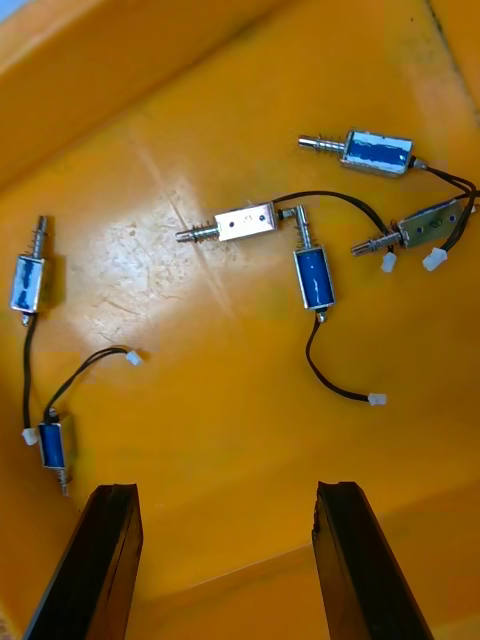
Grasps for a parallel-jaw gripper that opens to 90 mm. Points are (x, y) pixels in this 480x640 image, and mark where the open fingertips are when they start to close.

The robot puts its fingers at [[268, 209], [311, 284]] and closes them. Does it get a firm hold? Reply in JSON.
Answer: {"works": false, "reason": "finger_hits_object"}

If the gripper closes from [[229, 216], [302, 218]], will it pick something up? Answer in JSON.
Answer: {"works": false, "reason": "finger_hits_object"}

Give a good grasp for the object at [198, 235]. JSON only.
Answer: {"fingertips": [[217, 192], [233, 262]]}

